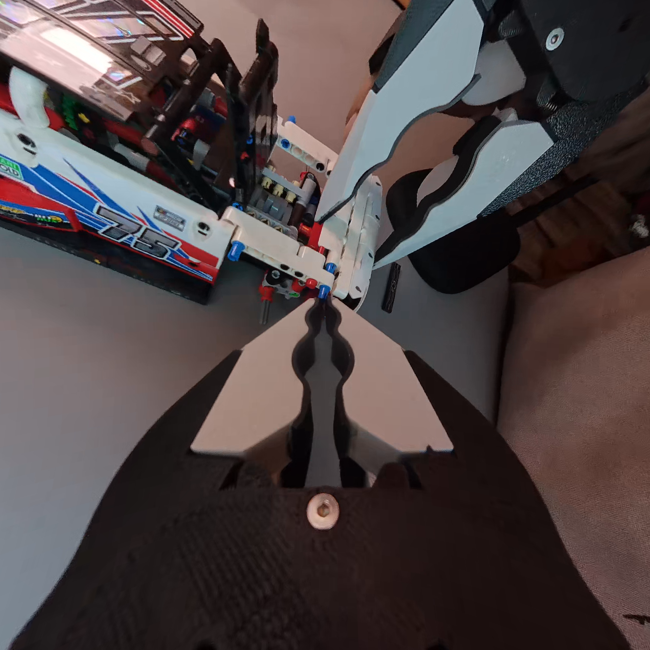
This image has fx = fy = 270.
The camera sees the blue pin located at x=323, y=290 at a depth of 14.5 centimeters.
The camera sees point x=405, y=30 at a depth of 10.3 centimeters.
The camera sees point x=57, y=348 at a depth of 12.4 centimeters.
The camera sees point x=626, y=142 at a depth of 21.4 centimeters.
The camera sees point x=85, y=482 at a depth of 11.7 centimeters.
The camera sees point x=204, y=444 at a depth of 6.5 centimeters.
